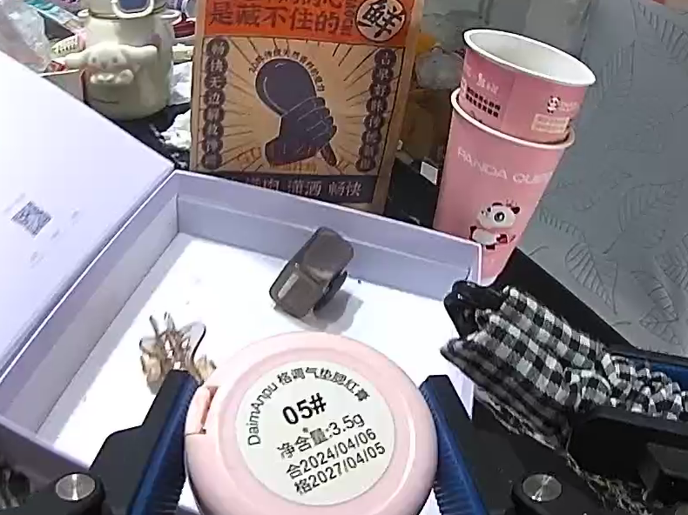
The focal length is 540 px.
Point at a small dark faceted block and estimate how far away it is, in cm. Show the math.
Location: (312, 271)
Opposite edges: (283, 312), (344, 238)
Apparent size = sqrt((344 - 283)^2 + (312 - 238)^2) = 96 px
Real size ≈ 6.3 cm
Distance from the camera = focal length * real size / apparent size = 540 * 6.3 / 96 = 35.4 cm
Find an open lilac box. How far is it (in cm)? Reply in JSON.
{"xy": [219, 215], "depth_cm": 39.0}
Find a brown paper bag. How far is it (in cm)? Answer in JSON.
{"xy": [306, 76], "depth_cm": 35.5}
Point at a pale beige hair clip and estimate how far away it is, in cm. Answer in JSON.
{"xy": [175, 350], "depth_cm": 28.3}
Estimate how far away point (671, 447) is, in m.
0.097
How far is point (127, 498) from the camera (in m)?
0.075
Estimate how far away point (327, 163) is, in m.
0.395
